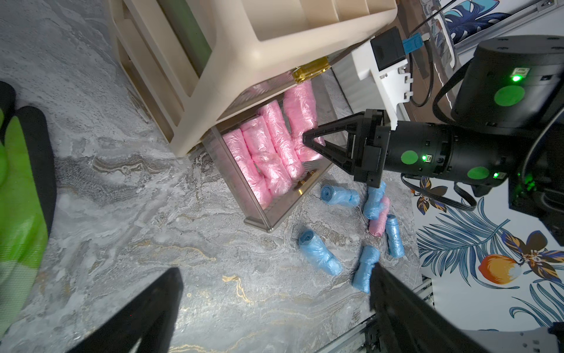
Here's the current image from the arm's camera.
Estimate the camera's range to the pink roll near x=233, y=138.
(A) 107.3 cm
(B) 227.2 cm
(C) 50.6 cm
(D) 23.9 cm
D

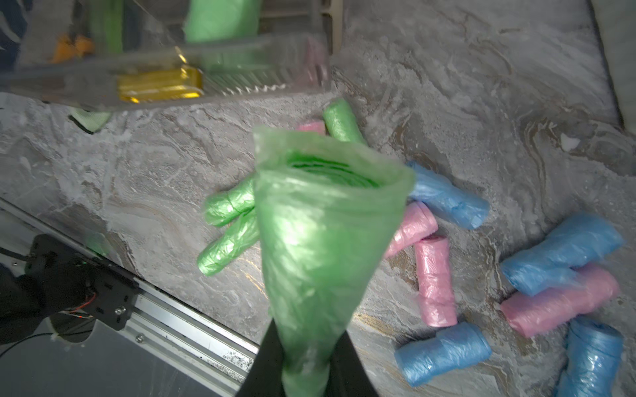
Estimate the camera's range to the green roll near x=239, y=237.
(A) 92.3 cm
(B) 28.4 cm
(C) 42.0 cm
(D) 62.3 cm
B

